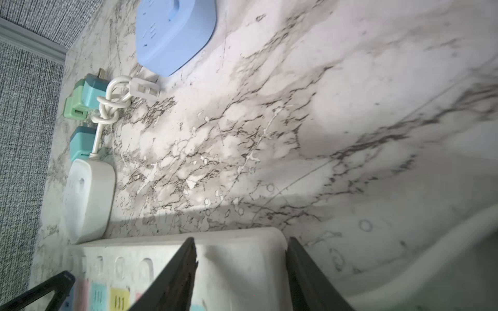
Please find the distance between the strip at (237, 250) and the gripper's fingertips. I need it in inches.
=> 0.4 in
